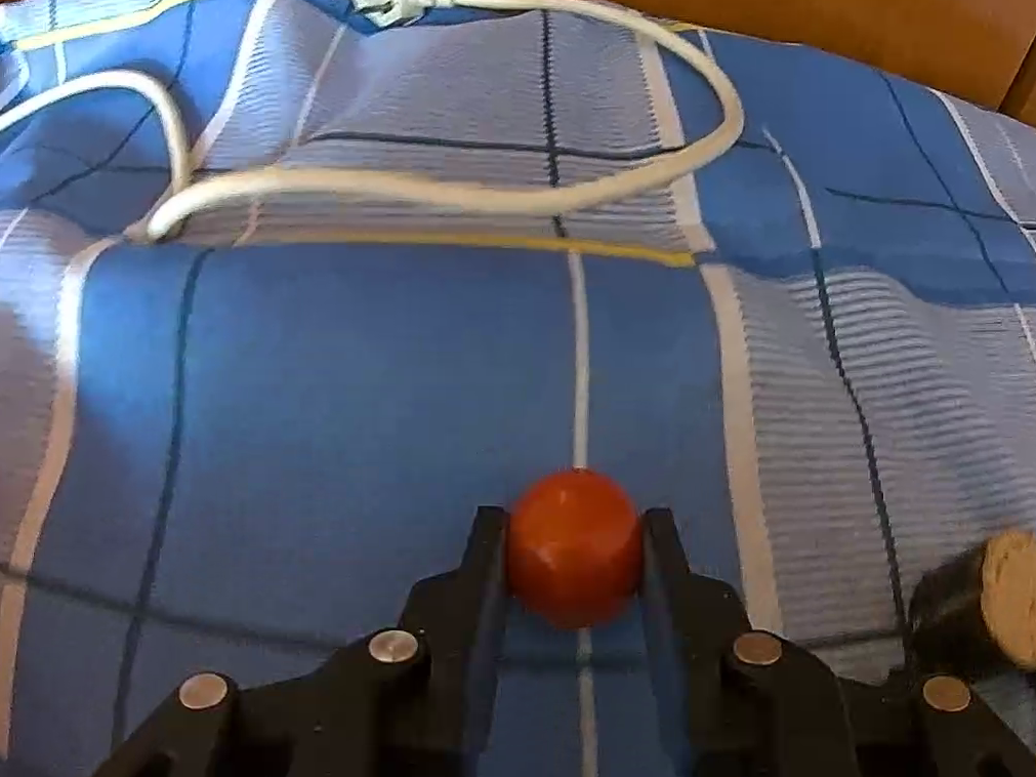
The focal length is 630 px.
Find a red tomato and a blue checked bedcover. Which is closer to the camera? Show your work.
Red tomato: pixel (573, 527), depth ≈ 10.6 cm
Blue checked bedcover: pixel (909, 328), depth ≈ 17.0 cm
Compare the depths: 10.6 < 17.0
Closer to the camera: red tomato
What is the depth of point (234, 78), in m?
0.205
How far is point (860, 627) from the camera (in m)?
0.124
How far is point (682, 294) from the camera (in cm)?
16.2
